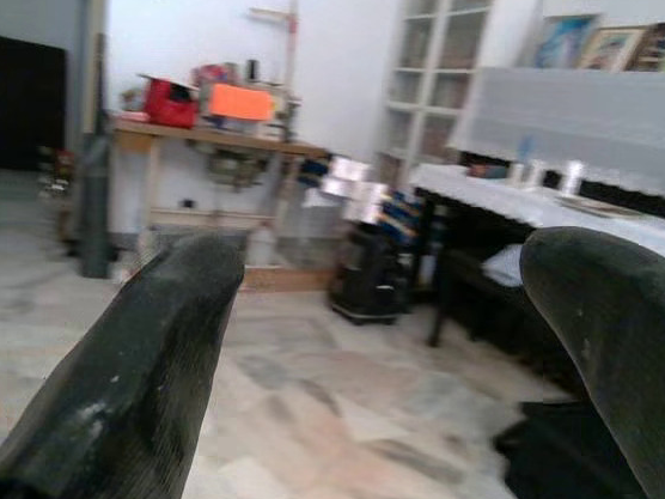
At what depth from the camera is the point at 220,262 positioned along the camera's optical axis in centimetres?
8.7

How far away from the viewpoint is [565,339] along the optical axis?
94 millimetres

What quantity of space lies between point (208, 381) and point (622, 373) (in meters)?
0.067

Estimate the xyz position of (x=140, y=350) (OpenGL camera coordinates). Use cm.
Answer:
(-2.4, -1.3, -6.0)

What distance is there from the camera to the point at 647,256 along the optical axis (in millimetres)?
80

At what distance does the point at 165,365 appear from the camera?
0.061 metres

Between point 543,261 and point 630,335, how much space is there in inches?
0.96

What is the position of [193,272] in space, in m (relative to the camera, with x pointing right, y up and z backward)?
(-0.023, -0.004, -0.077)

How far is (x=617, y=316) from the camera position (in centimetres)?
7.8

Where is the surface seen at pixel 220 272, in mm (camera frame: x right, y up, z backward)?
(-20, -4, -85)

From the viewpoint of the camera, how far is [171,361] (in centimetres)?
6.2

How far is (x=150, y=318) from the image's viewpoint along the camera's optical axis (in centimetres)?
6.4

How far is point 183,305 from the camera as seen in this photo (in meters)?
0.069

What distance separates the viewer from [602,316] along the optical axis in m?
0.081
